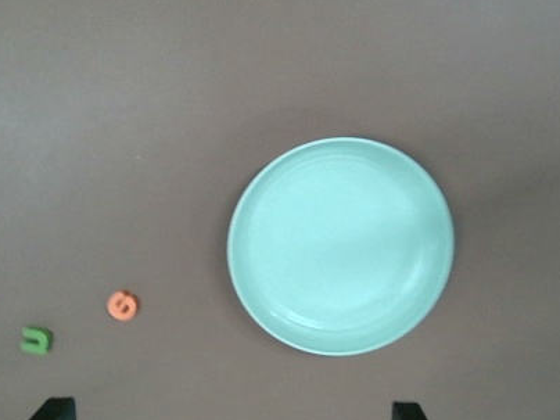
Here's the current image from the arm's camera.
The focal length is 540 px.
The width of the blue plate is 20 cm.
